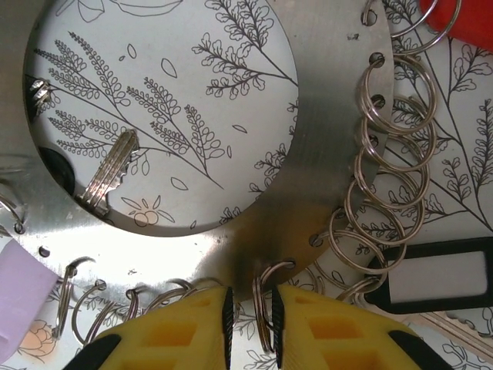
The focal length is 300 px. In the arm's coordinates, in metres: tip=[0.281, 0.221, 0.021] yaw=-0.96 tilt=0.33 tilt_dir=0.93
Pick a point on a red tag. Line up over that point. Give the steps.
Red tag: pixel (473, 27)
Going straight down, the gripper lands at: (254, 288)
Gap right in the picture ≈ 0.061 m
Gap up in the picture ≈ 0.078 m
Picture right, in the arm's axes = (cos(yaw), sin(yaw)) = (cos(-0.96), sin(-0.96)) = (0.574, -0.819)
Picture up, in the arm's axes = (-sin(yaw), cos(yaw)) = (0.819, 0.574)
Move = gap right × picture right + gap up × picture up = 0.061 × (0.574, -0.819) + 0.078 × (0.819, 0.574) = (0.099, -0.005) m
New position = tip + move = (0.281, 0.221) + (0.099, -0.005) = (0.380, 0.216) m
Distance to move = √(0.099² + (-0.005)²) = 0.099 m
Lined up before the move (within 0.02 m)? 0.099 ≥ 0.02, so no
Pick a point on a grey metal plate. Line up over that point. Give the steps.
Grey metal plate: pixel (333, 46)
Going straight down, the gripper lands at: (254, 288)
Gap right in the picture ≈ 0.025 m
Gap up in the picture ≈ 0.077 m
Picture right, in the arm's axes = (cos(yaw), sin(yaw)) = (cos(-0.96), sin(-0.96)) = (0.574, -0.819)
Picture up, in the arm's axes = (-sin(yaw), cos(yaw)) = (0.819, 0.574)
Move = gap right × picture right + gap up × picture up = 0.025 × (0.574, -0.819) + 0.077 × (0.819, 0.574) = (0.077, 0.024) m
New position = tip + move = (0.281, 0.221) + (0.077, 0.024) = (0.358, 0.245) m
Distance to move = √(0.077² + 0.024²) = 0.081 m
Lined up before the move (within 0.02 m)? 0.081 ≥ 0.02, so no
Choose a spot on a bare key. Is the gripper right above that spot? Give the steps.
Bare key: pixel (106, 179)
Going straight down, the gripper lands at: (254, 288)
Gap right in the picture ≈ -0.050 m
Gap up in the picture ≈ 0.038 m
Picture right, in the arm's axes = (cos(yaw), sin(yaw)) = (cos(-0.96), sin(-0.96)) = (0.574, -0.819)
Picture up, in the arm's axes = (-sin(yaw), cos(yaw)) = (0.819, 0.574)
Move = gap right × picture right + gap up × picture up = -0.050 × (0.574, -0.819) + 0.038 × (0.819, 0.574) = (0.002, 0.063) m
New position = tip + move = (0.281, 0.221) + (0.002, 0.063) = (0.283, 0.284) m
Distance to move = √(0.002² + 0.063²) = 0.063 m
Lined up (within 0.02 m)? 0.063 ≥ 0.02, so no
